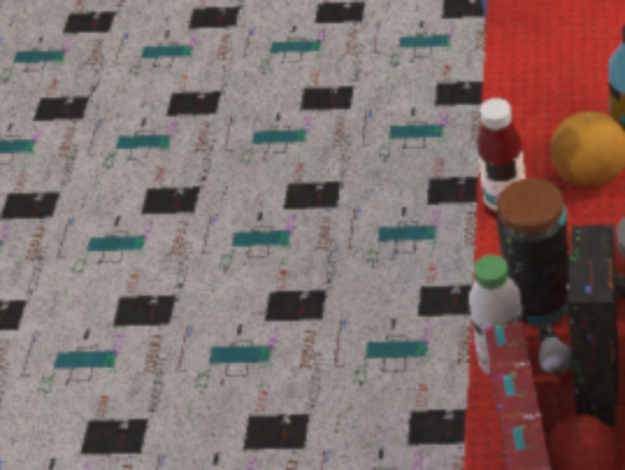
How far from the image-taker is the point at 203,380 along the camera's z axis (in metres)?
2.494

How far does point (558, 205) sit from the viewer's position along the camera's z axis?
1327mm

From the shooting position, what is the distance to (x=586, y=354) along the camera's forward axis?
1.258 m

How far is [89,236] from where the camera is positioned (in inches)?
109.14

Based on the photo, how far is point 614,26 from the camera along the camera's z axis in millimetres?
1711

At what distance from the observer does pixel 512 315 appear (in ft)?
4.372
